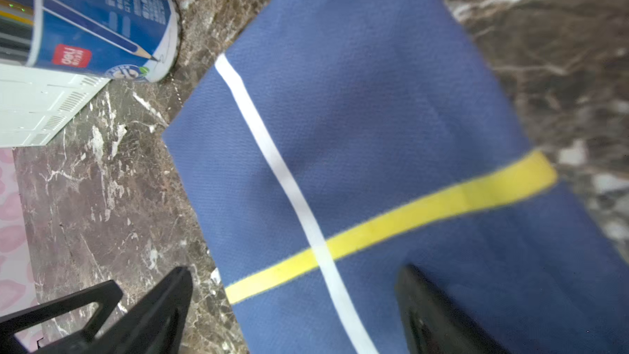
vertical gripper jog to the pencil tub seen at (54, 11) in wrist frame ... 92 mm up
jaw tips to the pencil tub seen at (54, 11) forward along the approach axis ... 68 mm
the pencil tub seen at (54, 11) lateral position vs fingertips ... 118 mm left
